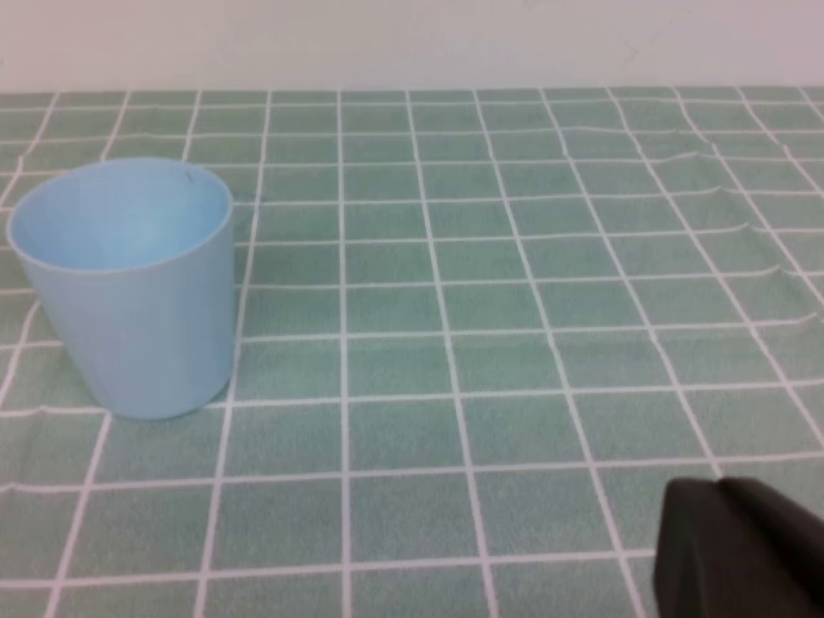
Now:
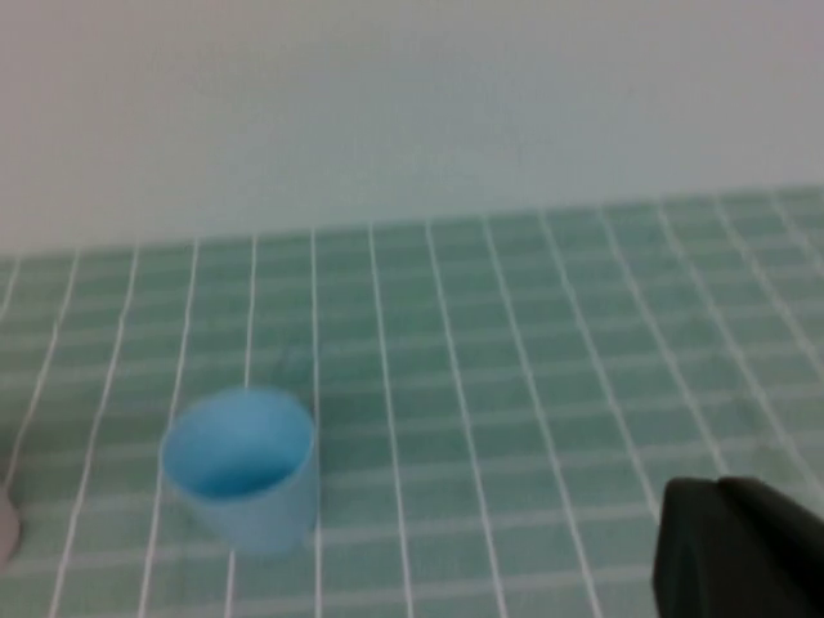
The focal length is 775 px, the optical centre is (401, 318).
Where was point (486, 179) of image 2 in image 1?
[483, 41]
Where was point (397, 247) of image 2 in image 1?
[370, 113]
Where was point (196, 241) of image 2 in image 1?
[127, 88]
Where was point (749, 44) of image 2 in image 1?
out of view
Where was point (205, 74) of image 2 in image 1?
out of view
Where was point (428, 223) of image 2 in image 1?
[410, 92]
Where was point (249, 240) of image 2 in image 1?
[192, 93]
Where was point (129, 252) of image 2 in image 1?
[48, 94]
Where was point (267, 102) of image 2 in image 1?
out of view
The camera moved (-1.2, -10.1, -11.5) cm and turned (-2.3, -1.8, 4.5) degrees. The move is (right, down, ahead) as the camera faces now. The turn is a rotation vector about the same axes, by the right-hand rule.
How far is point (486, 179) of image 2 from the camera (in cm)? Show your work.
In image 1: (483, 41)
Lens distortion: small
Corrected for the turn = (483, 41) rotated by (2.3, 1.8, -4.5) degrees = (485, -2)
Parallax in y = -2 − 179 = -181 px
Pixels from centre = -2 − 318 = -320 px
Depth = (focal length × move down − pixels from centre × move ahead) / parallax = (775 × (-10.1) − (-320) × (-11.5)) / (-181) = (-7827.5 − 3680) / (-181) = -11507.5 / (-181) = 63.6 cm
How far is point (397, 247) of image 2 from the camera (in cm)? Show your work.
In image 1: (370, 113)
Lens distortion: small
Corrected for the turn = (370, 113) rotated by (2.3, 1.8, -4.5) degrees = (377, 82)
Parallax in y = 82 − 247 = -165 px
Pixels from centre = 82 − 318 = -236 px
Depth = (focal length × move down − pixels from centre × move ahead) / parallax = (775 × (-10.1) − (-236) × (-11.5)) / (-165) = (-7827.5 − 2714) / (-165) = -10541.5 / (-165) = 63.9 cm
